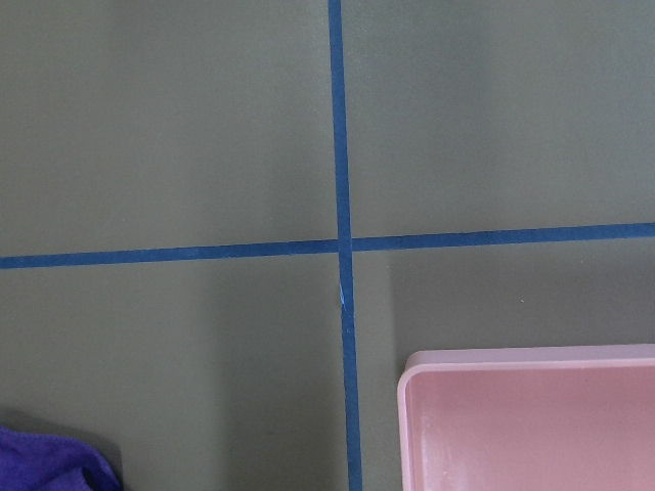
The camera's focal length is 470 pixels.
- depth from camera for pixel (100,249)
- approximately 15.1 inches
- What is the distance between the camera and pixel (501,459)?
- approximately 13.2 inches
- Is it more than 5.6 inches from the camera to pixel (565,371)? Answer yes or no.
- yes
